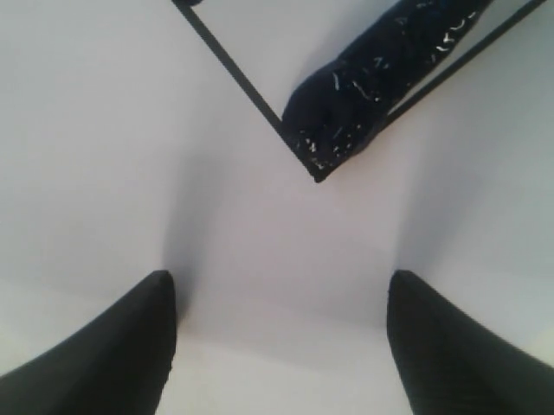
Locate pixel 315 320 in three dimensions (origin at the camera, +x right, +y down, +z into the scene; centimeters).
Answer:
(1.2, 4.0, 13.1)

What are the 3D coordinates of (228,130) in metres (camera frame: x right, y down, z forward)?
(-0.014, -0.017, 0.127)

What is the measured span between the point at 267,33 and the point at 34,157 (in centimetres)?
7.9

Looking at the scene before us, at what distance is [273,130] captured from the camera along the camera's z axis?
126 millimetres

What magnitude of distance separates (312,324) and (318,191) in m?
0.041

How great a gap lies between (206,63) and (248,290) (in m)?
0.069

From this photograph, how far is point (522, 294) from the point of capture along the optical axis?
12.7 centimetres

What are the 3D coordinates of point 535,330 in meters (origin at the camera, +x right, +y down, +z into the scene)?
(0.077, 0.042, 0.128)

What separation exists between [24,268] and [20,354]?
28 mm

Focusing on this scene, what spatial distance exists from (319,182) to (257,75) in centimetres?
3.7

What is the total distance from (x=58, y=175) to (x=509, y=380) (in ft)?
0.410

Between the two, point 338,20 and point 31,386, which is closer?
point 31,386

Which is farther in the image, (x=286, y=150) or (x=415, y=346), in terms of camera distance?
(x=286, y=150)

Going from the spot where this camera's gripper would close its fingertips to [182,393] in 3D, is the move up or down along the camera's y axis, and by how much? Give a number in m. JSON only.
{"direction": "down", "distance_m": 0.033}

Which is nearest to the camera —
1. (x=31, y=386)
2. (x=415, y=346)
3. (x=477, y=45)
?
(x=31, y=386)

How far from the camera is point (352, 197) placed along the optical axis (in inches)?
5.00

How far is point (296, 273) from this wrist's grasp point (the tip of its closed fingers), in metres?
0.013

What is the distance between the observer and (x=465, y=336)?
0.271ft

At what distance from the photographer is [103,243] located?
0.132 meters

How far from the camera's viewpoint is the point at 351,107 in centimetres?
11.0

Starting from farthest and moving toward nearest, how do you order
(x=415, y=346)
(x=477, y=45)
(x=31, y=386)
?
(x=477, y=45) > (x=415, y=346) > (x=31, y=386)

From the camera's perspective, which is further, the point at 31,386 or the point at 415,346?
the point at 415,346

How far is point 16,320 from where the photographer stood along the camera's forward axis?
13.6cm

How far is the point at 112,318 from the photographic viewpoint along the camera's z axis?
90mm

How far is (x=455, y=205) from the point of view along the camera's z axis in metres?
0.126

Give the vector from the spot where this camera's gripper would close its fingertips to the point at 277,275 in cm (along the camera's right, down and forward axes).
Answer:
(-0.1, -0.5, 1.1)

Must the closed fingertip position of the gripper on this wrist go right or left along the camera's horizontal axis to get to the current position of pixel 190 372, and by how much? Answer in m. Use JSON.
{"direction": "left", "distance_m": 0.028}
